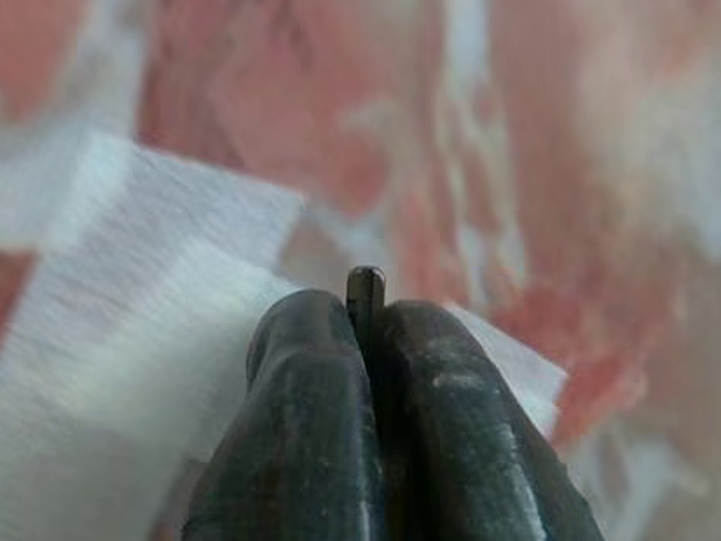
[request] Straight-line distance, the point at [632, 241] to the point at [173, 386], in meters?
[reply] Close to 0.09 m.
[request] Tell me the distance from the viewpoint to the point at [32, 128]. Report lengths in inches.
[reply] Somewhere near 4 in.
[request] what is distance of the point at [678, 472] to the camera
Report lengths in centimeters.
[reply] I'd say 17 cm.
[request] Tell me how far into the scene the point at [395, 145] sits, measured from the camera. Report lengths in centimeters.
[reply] 12 cm.
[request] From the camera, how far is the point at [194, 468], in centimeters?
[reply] The point at [194, 468] sits about 12 cm away.
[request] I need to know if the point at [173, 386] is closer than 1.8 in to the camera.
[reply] No.
